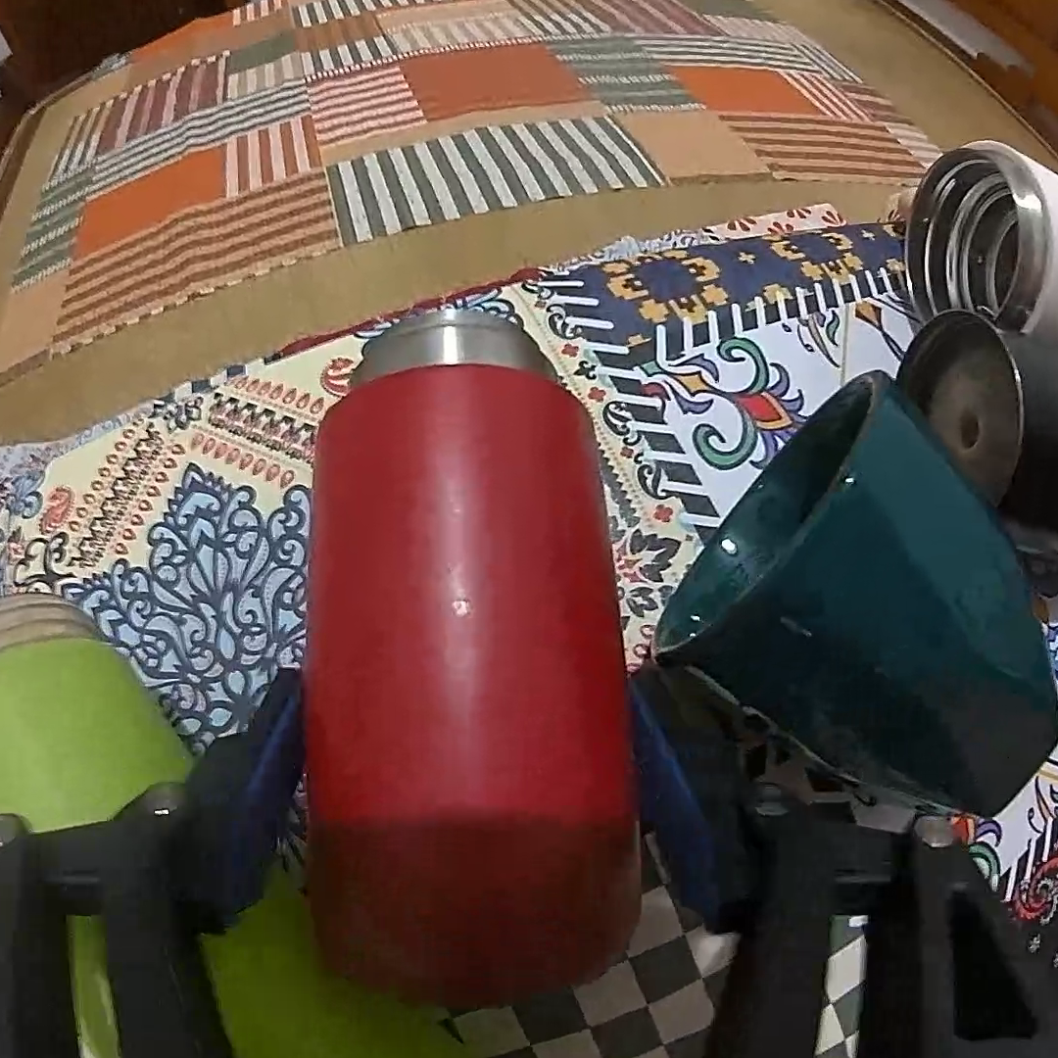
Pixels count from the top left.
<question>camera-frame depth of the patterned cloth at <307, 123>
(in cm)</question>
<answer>52.2 cm.</answer>
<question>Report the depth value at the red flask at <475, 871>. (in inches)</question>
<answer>3.1 in.</answer>
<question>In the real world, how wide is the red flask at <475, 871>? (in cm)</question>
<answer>5.6 cm.</answer>
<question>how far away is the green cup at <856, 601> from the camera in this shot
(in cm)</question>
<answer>7.7 cm.</answer>
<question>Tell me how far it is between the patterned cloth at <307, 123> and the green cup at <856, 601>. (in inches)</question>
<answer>26.3 in.</answer>
